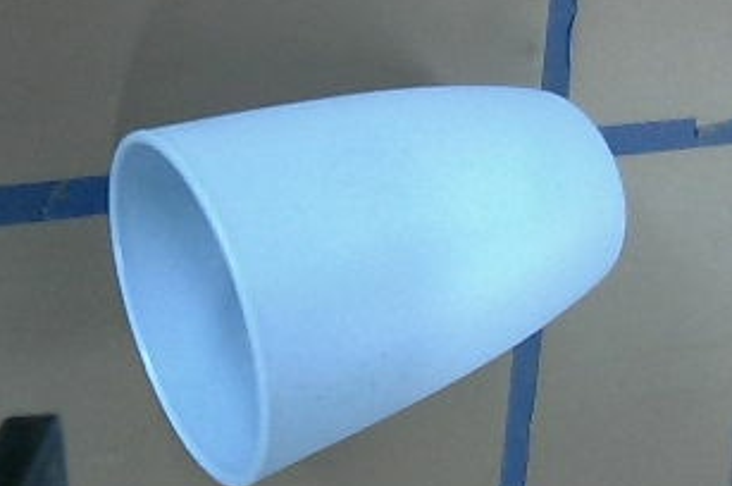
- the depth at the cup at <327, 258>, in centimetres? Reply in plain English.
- The z-distance from the camera to the cup at <327, 258> is 21.4 centimetres.
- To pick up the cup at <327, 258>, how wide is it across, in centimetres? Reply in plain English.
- The cup at <327, 258> measures 6.7 centimetres across.
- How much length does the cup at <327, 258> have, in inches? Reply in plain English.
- The estimate for the length of the cup at <327, 258> is 4.6 inches.
